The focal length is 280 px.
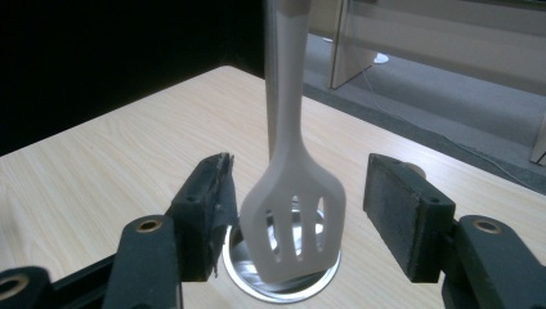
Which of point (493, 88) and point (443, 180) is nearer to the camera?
point (443, 180)

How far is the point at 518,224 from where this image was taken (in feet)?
1.233

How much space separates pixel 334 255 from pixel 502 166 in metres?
1.567

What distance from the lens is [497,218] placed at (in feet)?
1.259

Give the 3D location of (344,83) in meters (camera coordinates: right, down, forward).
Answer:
(0.501, -0.496, 1.951)

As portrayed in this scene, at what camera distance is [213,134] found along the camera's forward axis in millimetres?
529

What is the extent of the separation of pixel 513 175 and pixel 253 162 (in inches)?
56.09

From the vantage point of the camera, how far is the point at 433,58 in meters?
1.415

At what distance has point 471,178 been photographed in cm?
44.0

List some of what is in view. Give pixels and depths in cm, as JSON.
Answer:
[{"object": "spatula", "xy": [292, 174], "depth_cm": 17.0}]

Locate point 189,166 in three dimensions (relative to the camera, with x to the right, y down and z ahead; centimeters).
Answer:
(-13.7, 2.1, 46.4)

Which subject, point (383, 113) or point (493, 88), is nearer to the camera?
point (383, 113)

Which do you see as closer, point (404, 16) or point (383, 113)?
point (404, 16)

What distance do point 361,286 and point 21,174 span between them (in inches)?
21.29

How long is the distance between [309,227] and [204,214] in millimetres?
130

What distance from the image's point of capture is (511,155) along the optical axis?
1.405 m

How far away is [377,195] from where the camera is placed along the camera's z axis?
92mm

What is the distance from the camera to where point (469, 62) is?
132.4cm
